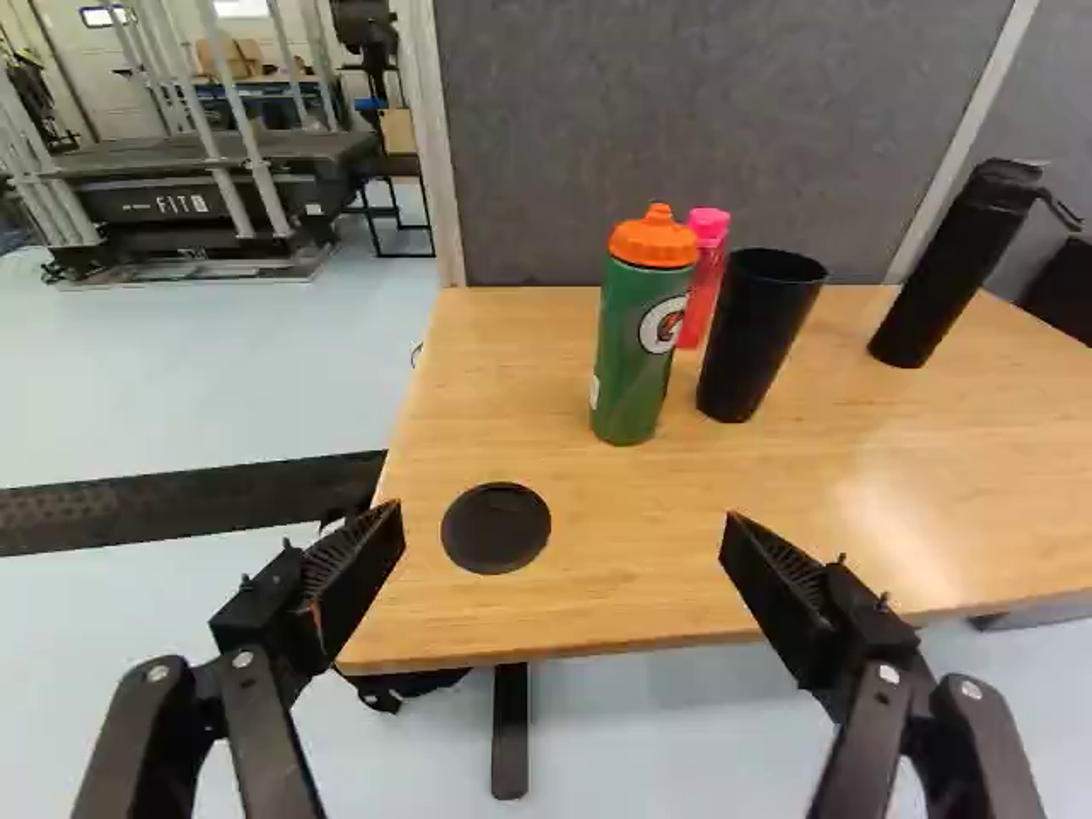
In this photo, the way the tall black flask near (956, 263) must go, left or right, to reach the black tumbler near (760, 333) is left.
direction to move the tall black flask near (956, 263) to reach the green bottle near (632, 365), left or right: left
